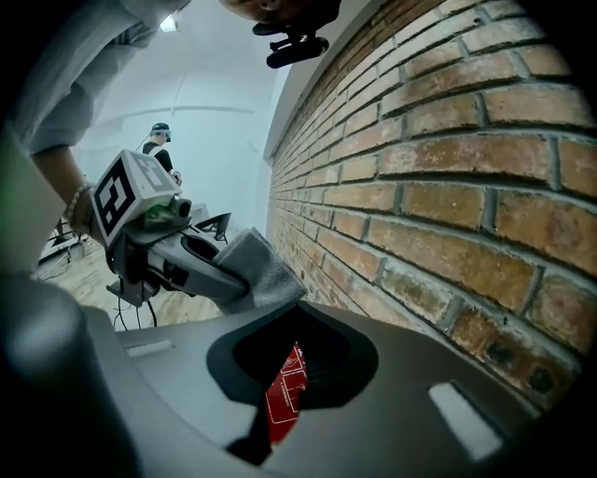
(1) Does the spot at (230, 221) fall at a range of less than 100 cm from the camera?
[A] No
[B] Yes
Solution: [A]
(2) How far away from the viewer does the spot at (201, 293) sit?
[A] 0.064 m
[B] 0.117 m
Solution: [B]
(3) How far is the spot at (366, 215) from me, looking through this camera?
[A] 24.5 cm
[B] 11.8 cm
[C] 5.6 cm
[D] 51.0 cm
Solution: [A]
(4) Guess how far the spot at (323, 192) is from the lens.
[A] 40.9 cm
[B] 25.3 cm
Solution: [A]
